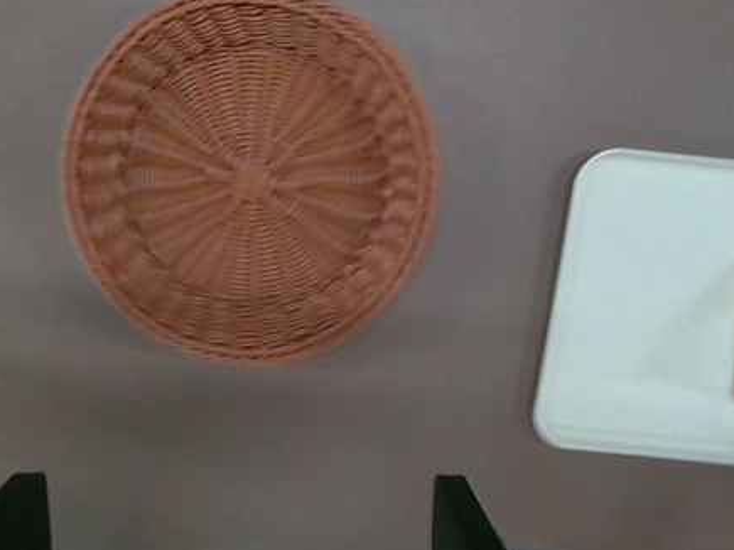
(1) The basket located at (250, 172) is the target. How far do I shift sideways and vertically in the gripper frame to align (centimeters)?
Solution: left: 2 cm / up: 7 cm
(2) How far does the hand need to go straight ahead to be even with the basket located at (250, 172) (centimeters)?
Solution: 40 cm
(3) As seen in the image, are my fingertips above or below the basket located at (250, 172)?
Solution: below
